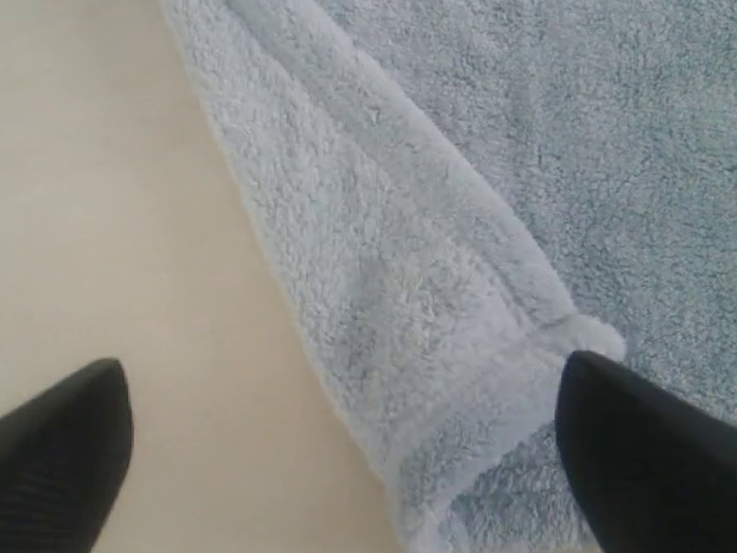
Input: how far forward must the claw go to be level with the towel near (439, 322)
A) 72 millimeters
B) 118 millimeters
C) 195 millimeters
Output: A
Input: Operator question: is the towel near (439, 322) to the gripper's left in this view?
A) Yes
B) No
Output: B
